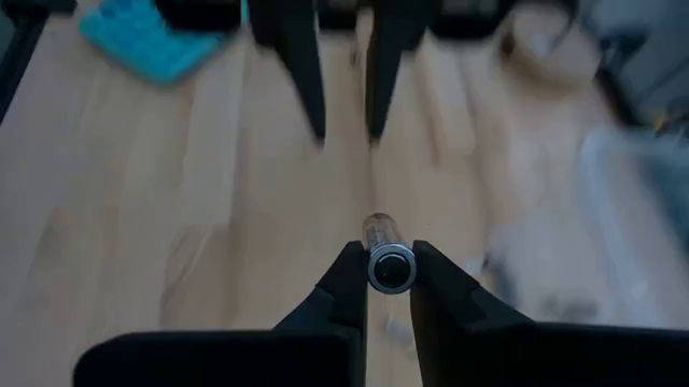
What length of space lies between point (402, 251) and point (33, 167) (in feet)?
1.123

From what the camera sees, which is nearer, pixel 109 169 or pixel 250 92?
pixel 109 169

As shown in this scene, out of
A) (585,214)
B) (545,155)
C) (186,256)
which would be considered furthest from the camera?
(545,155)

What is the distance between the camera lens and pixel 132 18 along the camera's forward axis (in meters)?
0.349

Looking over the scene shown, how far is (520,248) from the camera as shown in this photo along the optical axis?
0.367 m

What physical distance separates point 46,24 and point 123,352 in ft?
1.526

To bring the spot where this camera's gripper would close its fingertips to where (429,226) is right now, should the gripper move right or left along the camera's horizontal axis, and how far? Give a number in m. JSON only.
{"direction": "right", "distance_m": 0.070}

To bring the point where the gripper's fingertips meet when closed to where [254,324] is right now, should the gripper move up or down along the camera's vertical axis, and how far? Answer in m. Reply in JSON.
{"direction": "down", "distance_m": 0.084}

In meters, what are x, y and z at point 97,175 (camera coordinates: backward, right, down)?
(-0.299, -0.216, -0.017)

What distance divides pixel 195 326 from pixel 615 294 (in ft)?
1.361

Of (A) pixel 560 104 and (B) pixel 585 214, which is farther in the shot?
(A) pixel 560 104

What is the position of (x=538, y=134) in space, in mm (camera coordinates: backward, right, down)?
(-452, 246, -78)

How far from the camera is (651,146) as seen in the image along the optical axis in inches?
19.04

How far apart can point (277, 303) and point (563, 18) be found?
1.915 feet

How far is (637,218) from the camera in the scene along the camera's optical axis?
0.426 metres

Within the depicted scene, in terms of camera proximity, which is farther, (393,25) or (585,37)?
(585,37)

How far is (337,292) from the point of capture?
71 mm

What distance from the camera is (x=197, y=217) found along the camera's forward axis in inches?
11.93

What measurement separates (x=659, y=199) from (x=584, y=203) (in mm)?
125

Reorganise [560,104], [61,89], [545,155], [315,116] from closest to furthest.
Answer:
[315,116] < [61,89] < [545,155] < [560,104]

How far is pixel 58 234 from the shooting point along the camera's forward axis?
27.2 cm

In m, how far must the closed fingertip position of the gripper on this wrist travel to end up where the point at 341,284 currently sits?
0.036

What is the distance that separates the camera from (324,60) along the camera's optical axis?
42.0 centimetres

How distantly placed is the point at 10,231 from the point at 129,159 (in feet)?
0.321

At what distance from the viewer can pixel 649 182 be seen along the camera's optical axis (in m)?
0.461

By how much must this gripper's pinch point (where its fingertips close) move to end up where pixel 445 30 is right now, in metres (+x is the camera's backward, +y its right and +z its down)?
(-0.098, 0.047, -0.116)

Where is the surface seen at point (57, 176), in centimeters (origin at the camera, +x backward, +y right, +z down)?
(-29.1, -24.4, -1.5)
